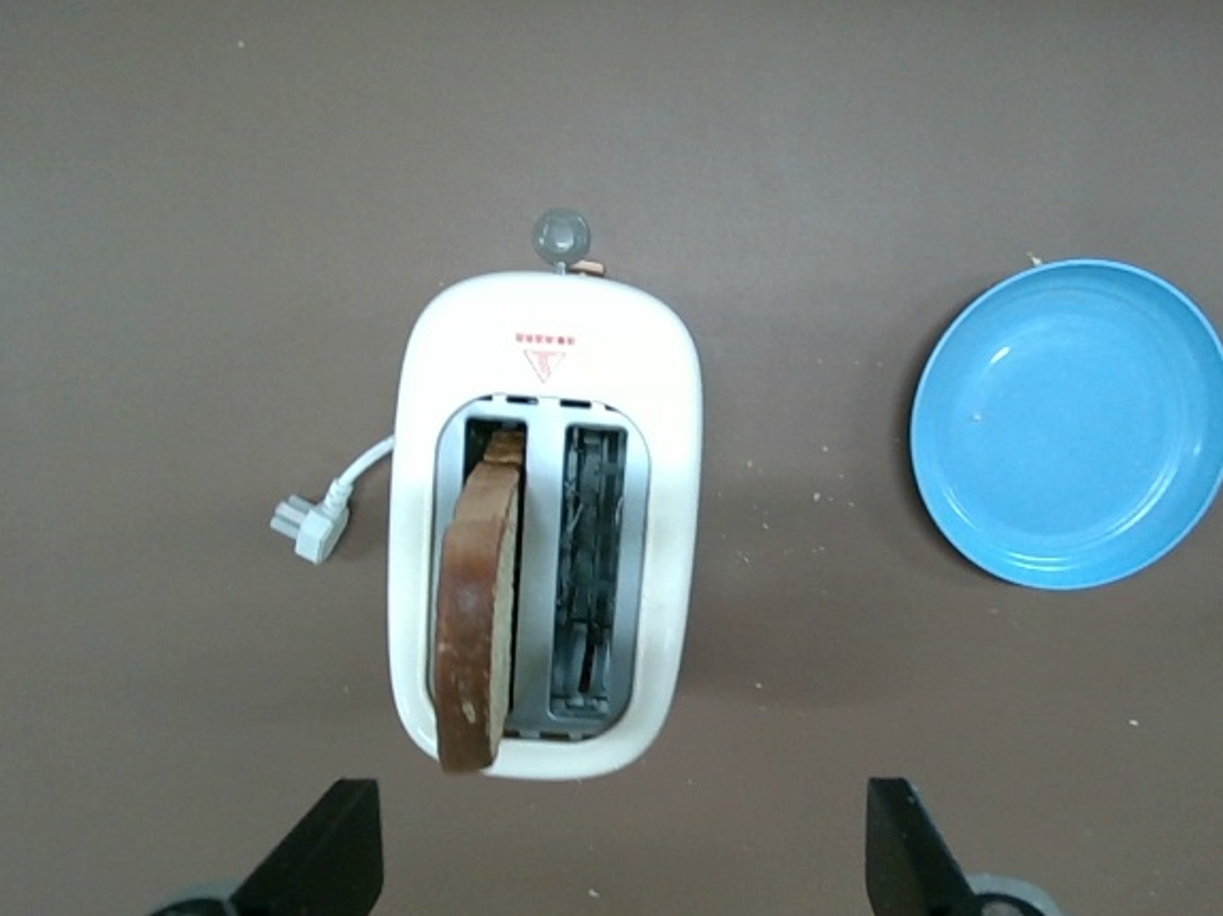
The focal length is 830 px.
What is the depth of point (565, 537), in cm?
35.8
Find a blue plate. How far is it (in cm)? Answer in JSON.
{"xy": [1077, 412], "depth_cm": 50.7}
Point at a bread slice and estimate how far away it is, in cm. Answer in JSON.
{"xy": [474, 629], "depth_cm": 27.3}
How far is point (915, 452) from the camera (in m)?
0.49
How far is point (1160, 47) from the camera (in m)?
0.48
